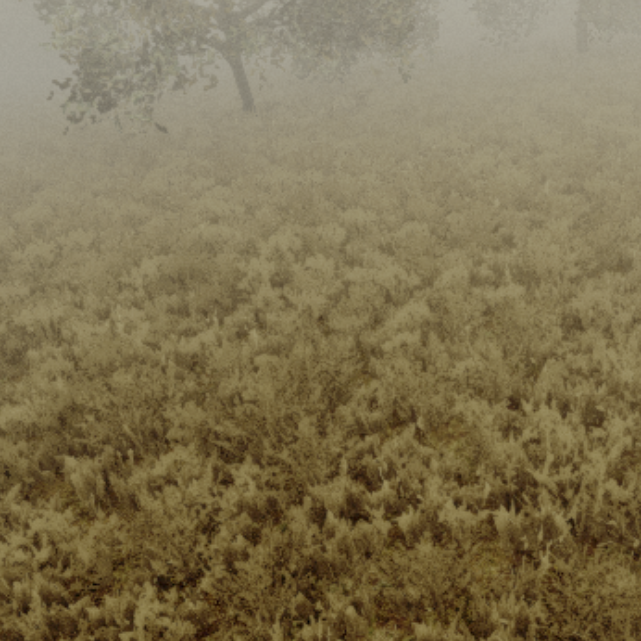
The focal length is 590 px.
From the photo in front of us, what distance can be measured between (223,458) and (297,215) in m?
4.87

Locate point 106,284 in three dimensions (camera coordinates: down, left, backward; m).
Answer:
(-0.52, 2.85, -8.47)

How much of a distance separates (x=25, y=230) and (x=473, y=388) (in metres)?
8.20

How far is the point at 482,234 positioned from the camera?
7699 mm

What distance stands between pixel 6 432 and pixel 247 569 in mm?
3954

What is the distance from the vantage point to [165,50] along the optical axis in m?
14.5

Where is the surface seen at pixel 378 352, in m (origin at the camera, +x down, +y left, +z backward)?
(0.33, -0.64, -6.22)

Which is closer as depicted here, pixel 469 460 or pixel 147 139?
pixel 469 460

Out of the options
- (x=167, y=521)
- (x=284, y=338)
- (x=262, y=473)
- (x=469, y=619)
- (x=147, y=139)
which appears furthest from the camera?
(x=147, y=139)

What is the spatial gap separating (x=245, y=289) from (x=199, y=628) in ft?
15.4

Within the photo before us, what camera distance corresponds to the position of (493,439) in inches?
170

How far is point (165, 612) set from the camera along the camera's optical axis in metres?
3.89

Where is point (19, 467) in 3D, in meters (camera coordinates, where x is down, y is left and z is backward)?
(1.18, 2.41, -5.28)

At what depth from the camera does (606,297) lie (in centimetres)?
570

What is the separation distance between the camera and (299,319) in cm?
677

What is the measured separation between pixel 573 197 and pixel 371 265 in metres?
3.52

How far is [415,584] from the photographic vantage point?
3725mm

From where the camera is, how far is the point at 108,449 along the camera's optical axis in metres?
5.23

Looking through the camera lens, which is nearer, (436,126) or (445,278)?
(445,278)

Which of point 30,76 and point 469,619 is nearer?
point 469,619

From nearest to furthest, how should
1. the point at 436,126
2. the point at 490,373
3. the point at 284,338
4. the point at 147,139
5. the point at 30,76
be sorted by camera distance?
the point at 490,373 < the point at 284,338 < the point at 436,126 < the point at 147,139 < the point at 30,76

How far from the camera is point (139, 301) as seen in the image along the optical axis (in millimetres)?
8131

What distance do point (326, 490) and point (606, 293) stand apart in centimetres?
345
